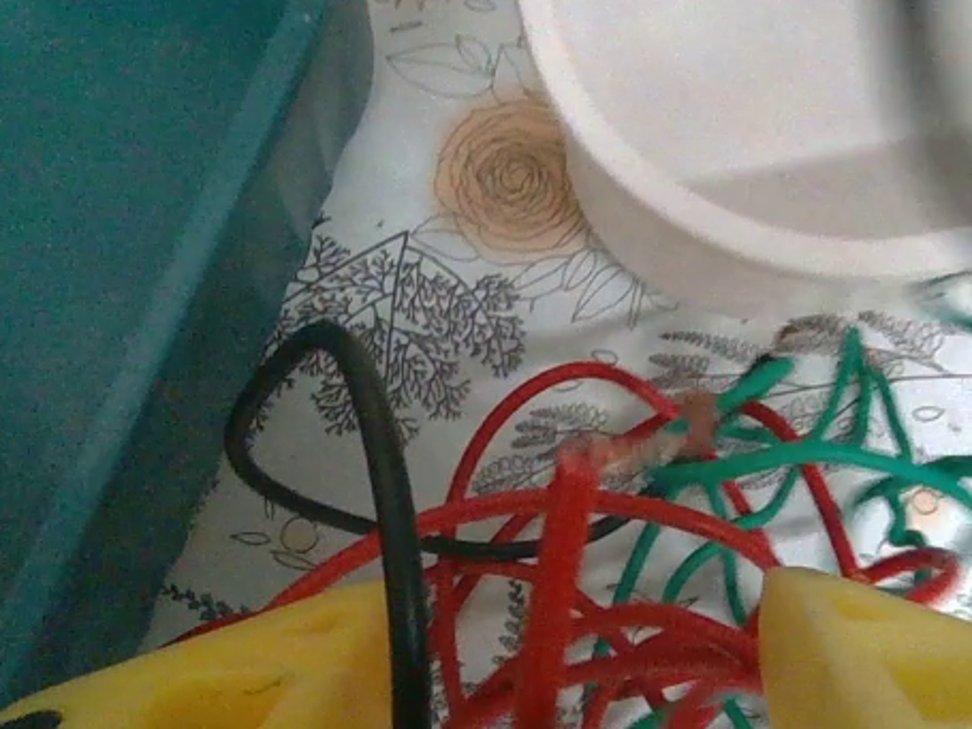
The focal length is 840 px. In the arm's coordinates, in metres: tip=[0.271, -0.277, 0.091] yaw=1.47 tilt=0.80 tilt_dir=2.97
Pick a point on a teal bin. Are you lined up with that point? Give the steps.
Teal bin: pixel (52, 225)
Where the gripper would land, going straight down: (557, 612)
Offset right in the image ≈ -0.110 m
Offset up in the image ≈ 0.080 m
Image right, in the arm's axes = (cos(yaw), sin(yaw)) = (cos(1.47), sin(1.47)) = (0.101, 0.995)
Image up, in the arm's axes = (-sin(yaw), cos(yaw)) = (-0.995, 0.101)
Move = offset right × image right + offset up × image up = -0.110 × (0.101, 0.995) + 0.080 × (-0.995, 0.101) = (-0.091, -0.101) m
Goal = tip + move = (0.271, -0.277) + (-0.091, -0.101) = (0.180, -0.378) m
Length of the move = √((-0.091)² + (-0.101)²) = 0.136 m
Lined up (within 0.02 m)? 0.136 ≥ 0.02, so no
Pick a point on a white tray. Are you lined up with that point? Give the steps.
White tray: pixel (844, 11)
Where the gripper would land, going straight down: (557, 612)
Offset right in the image ≈ 0.071 m
Offset up in the image ≈ 0.139 m
Image right, in the arm's axes = (cos(yaw), sin(yaw)) = (cos(1.47), sin(1.47)) = (0.101, 0.995)
Image up, in the arm's axes = (-sin(yaw), cos(yaw)) = (-0.995, 0.101)
Move = offset right × image right + offset up × image up = 0.071 × (0.101, 0.995) + 0.139 × (-0.995, 0.101) = (-0.131, 0.085) m
Goal = tip + move = (0.271, -0.277) + (-0.131, 0.085) = (0.140, -0.192) m
Length of the move = √((-0.131)² + 0.085²) = 0.156 m
Lined up (within 0.02 m)? 0.156 ≥ 0.02, so no
